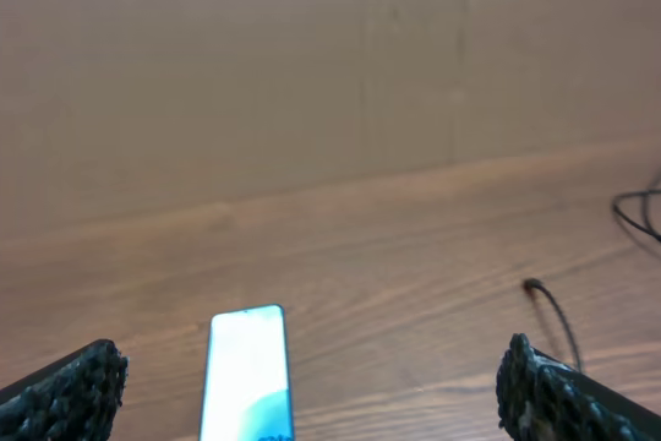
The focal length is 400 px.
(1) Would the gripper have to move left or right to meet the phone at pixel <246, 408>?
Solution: Left
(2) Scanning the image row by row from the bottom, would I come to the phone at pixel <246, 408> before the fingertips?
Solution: Yes
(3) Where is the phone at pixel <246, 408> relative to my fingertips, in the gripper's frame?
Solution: 2.3 in to the left, 8.3 in down and 6.1 in forward
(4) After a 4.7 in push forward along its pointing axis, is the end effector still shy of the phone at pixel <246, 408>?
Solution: Yes
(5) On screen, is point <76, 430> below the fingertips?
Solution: Yes
